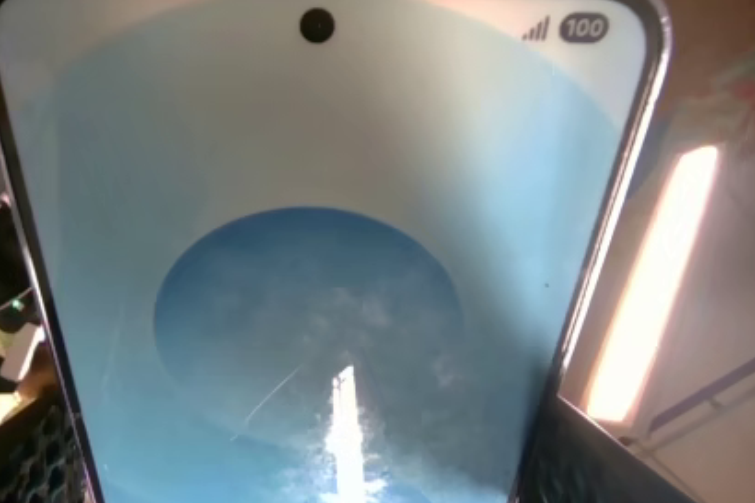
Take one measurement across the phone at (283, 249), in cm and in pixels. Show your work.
Real span ≈ 7.0 cm
Edges: (26, 249), (601, 249)
Span in the image = 601 − 26 = 575 px
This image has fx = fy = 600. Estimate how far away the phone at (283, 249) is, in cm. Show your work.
Distance from the camera = focal length × real span / span in the image = 600 × 7.0 / 575 = 7.3 cm
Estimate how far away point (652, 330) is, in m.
1.959
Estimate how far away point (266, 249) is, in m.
0.073
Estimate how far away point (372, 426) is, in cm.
8.5
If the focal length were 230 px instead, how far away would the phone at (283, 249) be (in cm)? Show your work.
Distance from the camera = focal length × real span / span in the image = 230 × 7.0 / 575 = 2.8 cm
